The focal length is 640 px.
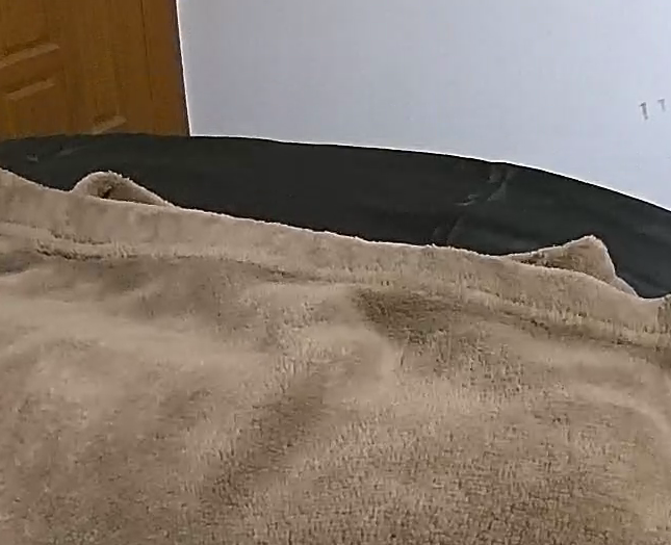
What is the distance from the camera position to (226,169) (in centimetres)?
40.6

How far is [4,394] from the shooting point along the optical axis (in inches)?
5.66

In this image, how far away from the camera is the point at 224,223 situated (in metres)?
0.224

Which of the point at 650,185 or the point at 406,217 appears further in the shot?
the point at 650,185

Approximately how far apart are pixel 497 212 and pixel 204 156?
0.206 m

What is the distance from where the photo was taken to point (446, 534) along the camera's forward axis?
10.9 centimetres

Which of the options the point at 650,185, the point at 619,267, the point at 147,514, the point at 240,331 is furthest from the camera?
the point at 650,185

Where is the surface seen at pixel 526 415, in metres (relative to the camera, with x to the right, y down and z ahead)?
(0.044, 0.031, 0.139)

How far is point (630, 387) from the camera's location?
15.0 cm

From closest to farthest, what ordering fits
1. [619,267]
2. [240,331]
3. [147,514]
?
1. [147,514]
2. [240,331]
3. [619,267]

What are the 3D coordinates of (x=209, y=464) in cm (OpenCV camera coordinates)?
(-2.6, 3.8, 12.4)

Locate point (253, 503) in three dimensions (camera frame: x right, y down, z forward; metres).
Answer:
(-0.016, 0.043, 0.115)

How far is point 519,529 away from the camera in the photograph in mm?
109

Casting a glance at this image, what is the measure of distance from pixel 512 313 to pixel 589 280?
2.8 centimetres

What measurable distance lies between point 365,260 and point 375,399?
2.53 inches

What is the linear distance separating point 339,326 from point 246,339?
2.5cm

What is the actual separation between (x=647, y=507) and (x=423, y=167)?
0.978 ft

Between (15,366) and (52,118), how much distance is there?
1.505m

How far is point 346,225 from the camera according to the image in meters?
0.320

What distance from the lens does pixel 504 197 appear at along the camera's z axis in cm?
35.0

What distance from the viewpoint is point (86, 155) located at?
1.544 ft

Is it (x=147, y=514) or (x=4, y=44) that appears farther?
(x=4, y=44)

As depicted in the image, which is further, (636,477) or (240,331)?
(240,331)
